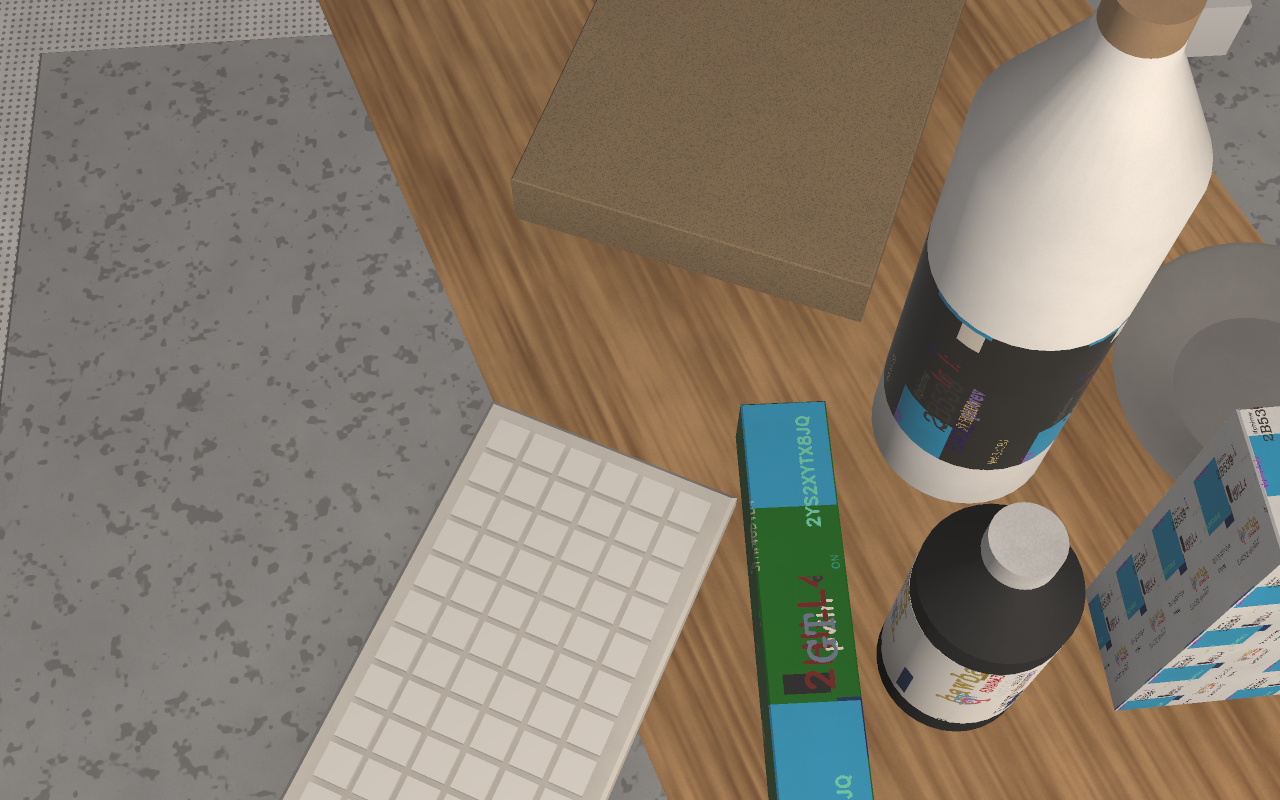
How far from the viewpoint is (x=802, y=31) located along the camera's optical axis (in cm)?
80.2

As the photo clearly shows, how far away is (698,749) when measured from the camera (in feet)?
2.176

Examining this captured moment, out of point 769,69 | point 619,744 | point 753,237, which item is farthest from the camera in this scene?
point 769,69

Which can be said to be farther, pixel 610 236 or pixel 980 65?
pixel 980 65

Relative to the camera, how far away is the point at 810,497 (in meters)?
0.678

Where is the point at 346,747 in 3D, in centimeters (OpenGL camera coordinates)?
(-12.9, -15.3, -64.9)

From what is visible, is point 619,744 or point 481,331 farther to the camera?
point 481,331

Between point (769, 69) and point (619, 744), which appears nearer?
point (619, 744)

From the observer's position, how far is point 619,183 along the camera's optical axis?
75.7cm

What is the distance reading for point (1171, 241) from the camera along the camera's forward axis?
531 mm

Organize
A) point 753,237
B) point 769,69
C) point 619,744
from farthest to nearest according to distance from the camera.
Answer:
point 769,69
point 753,237
point 619,744

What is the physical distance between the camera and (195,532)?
70.9 centimetres

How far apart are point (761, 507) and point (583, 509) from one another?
8.6cm

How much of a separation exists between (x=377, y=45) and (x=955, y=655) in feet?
1.589

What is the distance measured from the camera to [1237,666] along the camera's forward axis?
621 millimetres

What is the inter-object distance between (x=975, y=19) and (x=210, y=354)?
1.538 feet

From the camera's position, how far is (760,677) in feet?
2.178

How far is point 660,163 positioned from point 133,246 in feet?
0.927

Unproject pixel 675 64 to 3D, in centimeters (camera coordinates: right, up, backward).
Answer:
(1.9, 18.0, -79.2)

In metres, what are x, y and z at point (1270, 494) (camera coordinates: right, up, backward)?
(0.217, -0.033, -0.508)

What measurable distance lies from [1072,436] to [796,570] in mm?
172

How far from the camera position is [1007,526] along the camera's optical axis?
549mm

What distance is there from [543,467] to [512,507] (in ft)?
0.082
